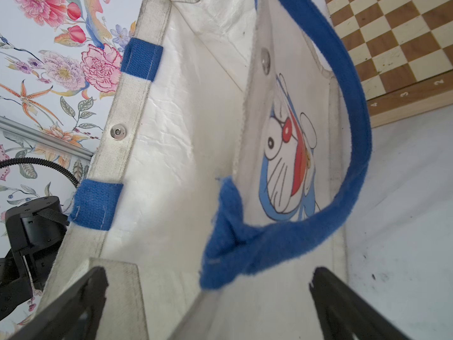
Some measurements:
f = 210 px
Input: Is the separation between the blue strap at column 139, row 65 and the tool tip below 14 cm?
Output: no
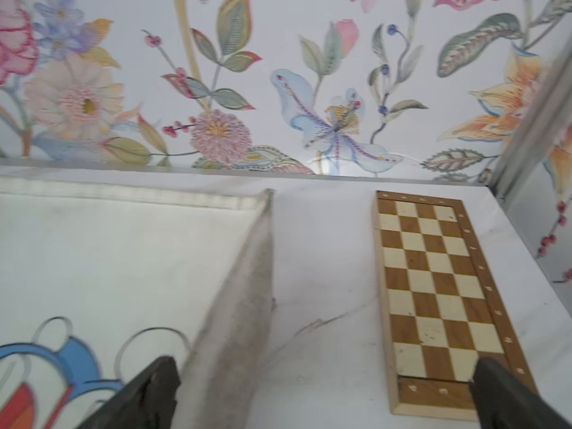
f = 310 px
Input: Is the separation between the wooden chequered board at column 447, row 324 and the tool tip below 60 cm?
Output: yes
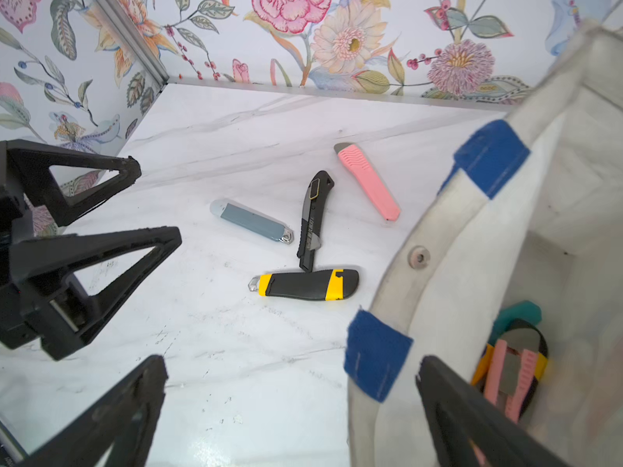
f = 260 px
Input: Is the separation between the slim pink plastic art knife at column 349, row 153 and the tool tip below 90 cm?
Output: yes
